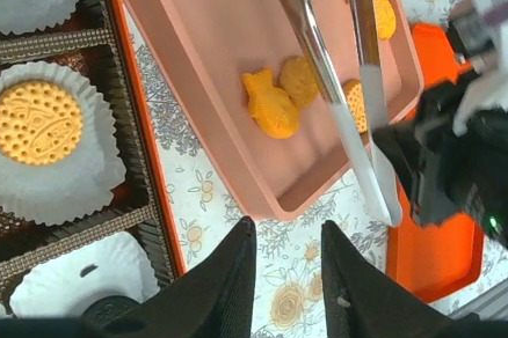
Input: In this wrist camera shot, should the round cookie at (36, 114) be moved to the right or to the left to line up with the gripper?
Output: Right
Input: Seen from the wrist camera, is moving the round cookie toward the tray at (201, 0) a move to the right or to the left?
Output: Right
Input: On the screen, which way vertically is the round cookie from the tray at (201, 0)? Up or down?
Output: Down
Input: Does the gripper undershoot the tray at (201, 0) with its fingertips when it advances 40 cm in its pointing direction?
Output: No
